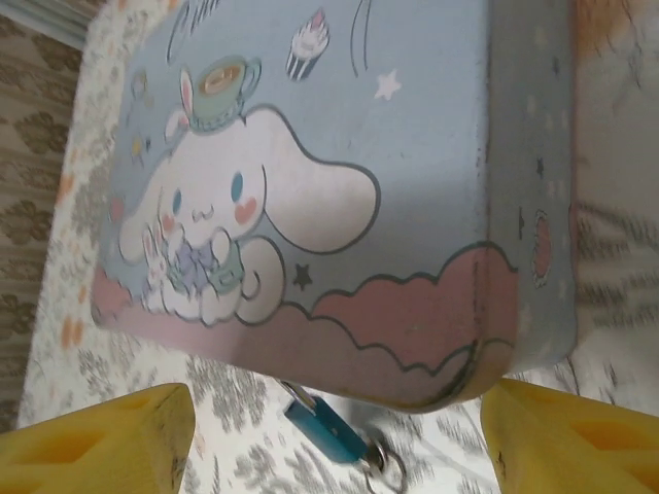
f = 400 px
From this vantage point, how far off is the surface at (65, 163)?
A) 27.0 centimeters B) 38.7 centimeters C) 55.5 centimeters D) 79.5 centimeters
C
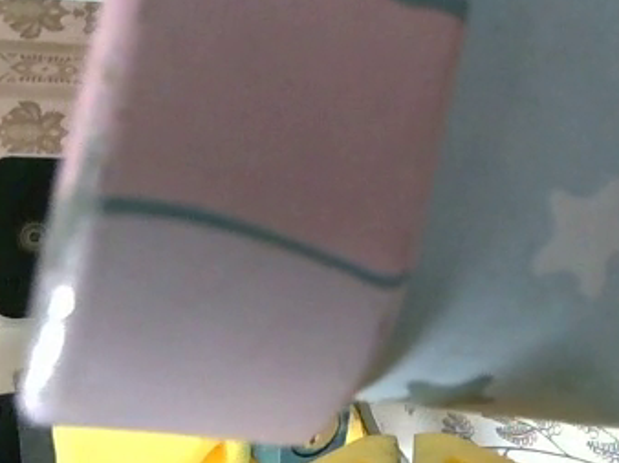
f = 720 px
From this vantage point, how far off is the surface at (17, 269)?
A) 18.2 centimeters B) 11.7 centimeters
A
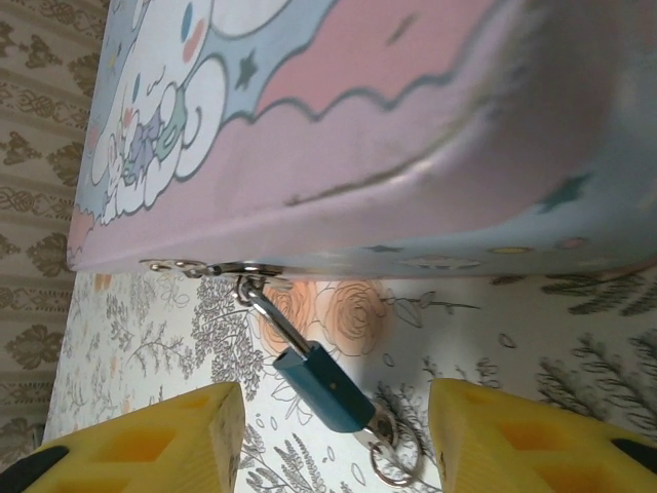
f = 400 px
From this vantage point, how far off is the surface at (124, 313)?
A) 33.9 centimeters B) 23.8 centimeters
A
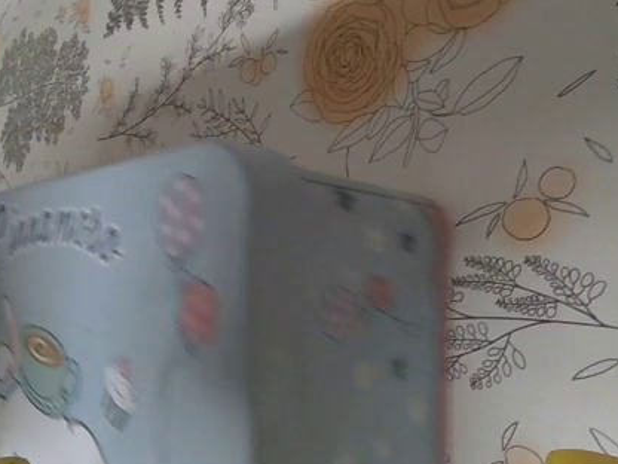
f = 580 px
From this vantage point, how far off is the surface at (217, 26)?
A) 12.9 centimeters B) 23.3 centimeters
B
